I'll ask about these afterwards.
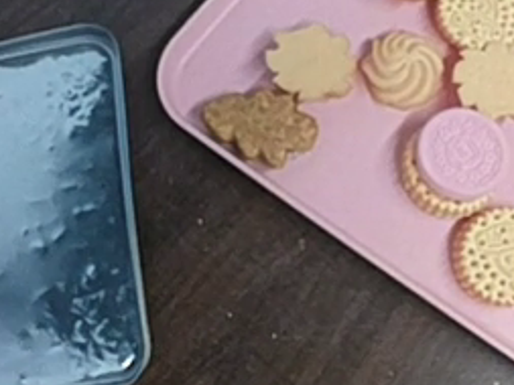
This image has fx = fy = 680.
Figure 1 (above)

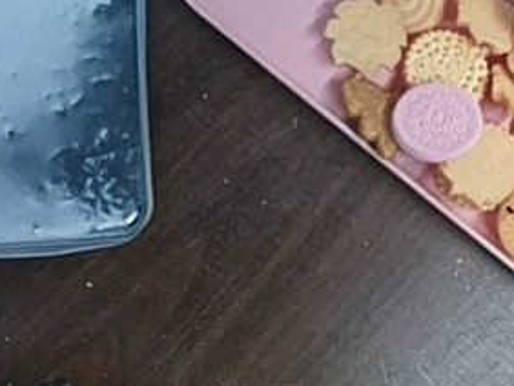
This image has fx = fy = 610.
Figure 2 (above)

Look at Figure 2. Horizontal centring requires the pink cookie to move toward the left.
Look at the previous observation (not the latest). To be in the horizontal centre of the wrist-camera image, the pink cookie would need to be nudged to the left.
